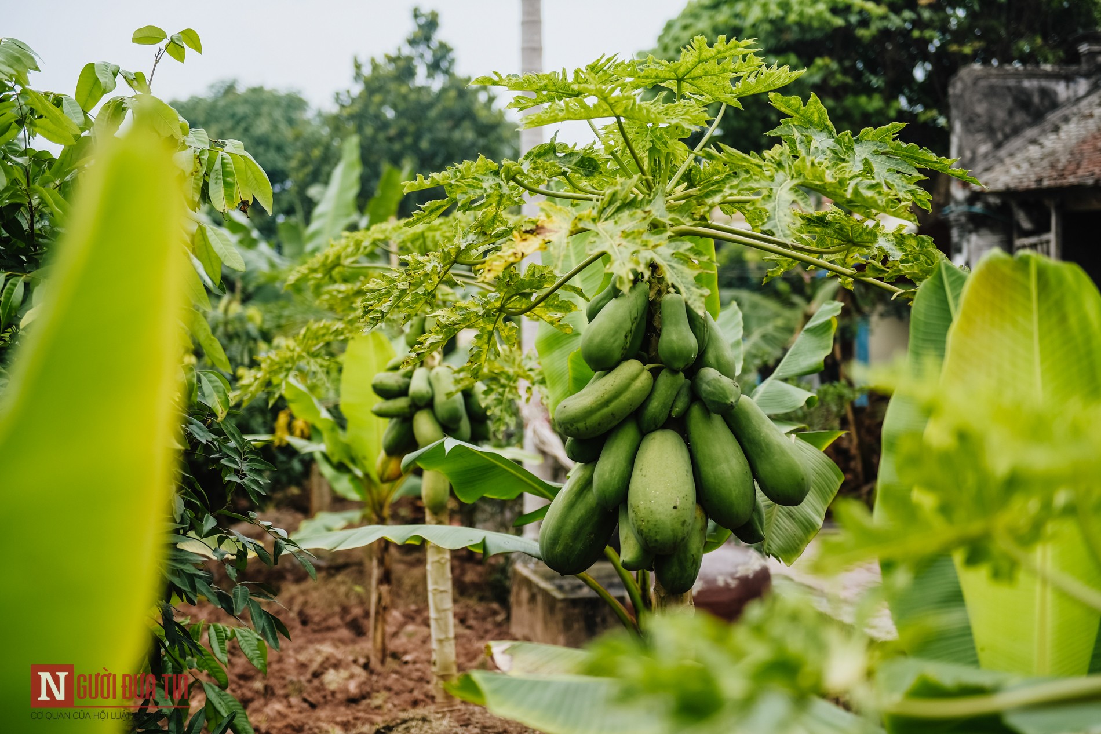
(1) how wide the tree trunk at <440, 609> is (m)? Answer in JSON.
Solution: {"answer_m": 0.082}
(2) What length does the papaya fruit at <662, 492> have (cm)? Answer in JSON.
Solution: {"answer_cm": 23.1}
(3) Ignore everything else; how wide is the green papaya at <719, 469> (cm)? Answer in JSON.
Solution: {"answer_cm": 10.3}
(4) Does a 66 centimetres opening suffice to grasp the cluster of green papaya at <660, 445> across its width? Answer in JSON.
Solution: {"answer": true}
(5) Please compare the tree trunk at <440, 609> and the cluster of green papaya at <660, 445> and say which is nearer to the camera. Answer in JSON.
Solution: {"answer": "cluster of green papaya"}
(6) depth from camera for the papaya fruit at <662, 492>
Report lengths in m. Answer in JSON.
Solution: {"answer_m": 1.696}
